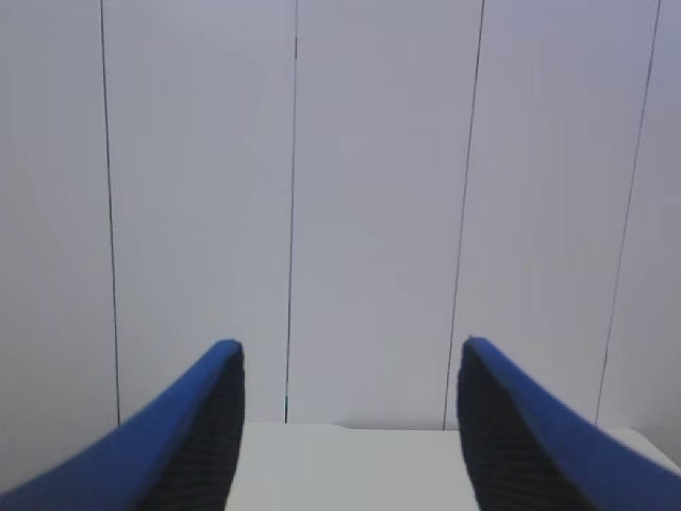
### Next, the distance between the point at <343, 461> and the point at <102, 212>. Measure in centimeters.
approximately 78.4 centimeters

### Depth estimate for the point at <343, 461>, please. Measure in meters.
approximately 1.200 meters

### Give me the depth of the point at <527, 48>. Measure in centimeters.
approximately 118.3 centimeters

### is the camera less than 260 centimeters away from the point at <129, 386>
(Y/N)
Y

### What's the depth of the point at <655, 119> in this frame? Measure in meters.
approximately 1.233 meters

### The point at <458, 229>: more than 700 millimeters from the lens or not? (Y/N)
Y

